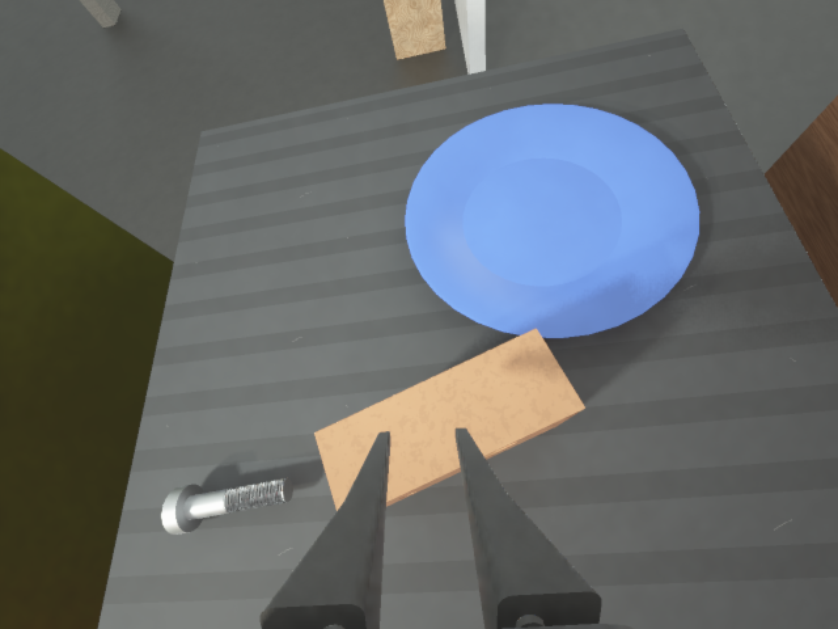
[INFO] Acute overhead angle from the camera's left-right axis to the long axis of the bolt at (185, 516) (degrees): 9 degrees
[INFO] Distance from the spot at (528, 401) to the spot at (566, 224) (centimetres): 18.2 cm
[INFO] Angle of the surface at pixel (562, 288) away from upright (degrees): 72 degrees
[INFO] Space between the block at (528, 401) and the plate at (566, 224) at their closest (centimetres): 1.7 cm
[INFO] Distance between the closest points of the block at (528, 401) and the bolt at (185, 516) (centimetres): 5.3 cm
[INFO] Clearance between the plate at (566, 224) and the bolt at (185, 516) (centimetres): 16.7 cm
